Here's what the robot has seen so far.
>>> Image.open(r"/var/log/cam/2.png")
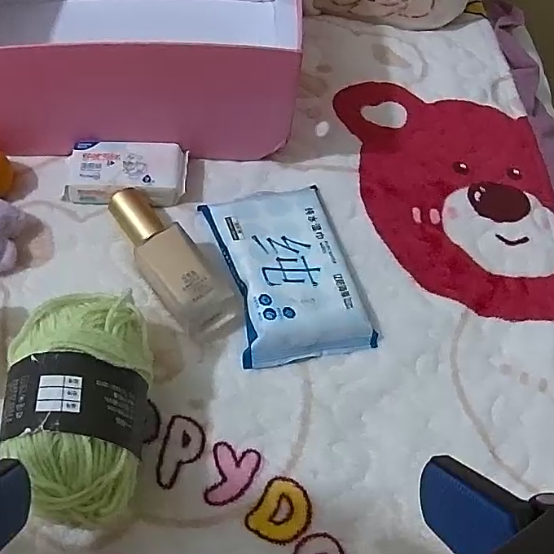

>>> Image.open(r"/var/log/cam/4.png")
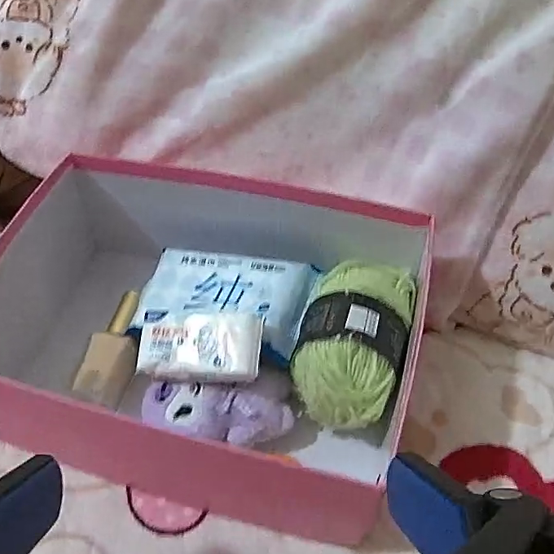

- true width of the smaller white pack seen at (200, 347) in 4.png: 4.6 centimeters
